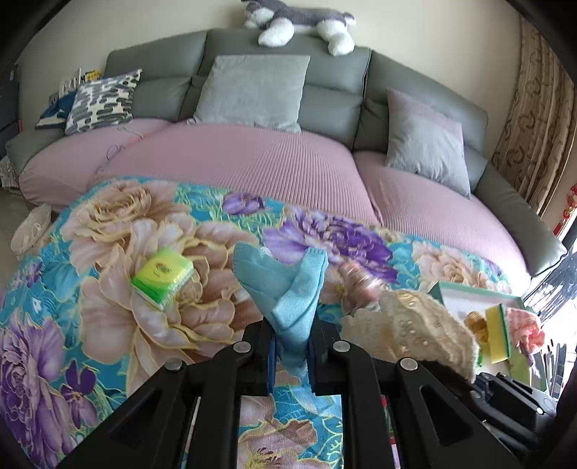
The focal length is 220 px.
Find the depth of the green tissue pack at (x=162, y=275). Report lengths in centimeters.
20.9
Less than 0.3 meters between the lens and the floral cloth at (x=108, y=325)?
yes
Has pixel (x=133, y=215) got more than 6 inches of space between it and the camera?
yes
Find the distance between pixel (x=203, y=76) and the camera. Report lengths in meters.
0.755
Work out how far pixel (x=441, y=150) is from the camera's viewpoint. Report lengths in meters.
0.625
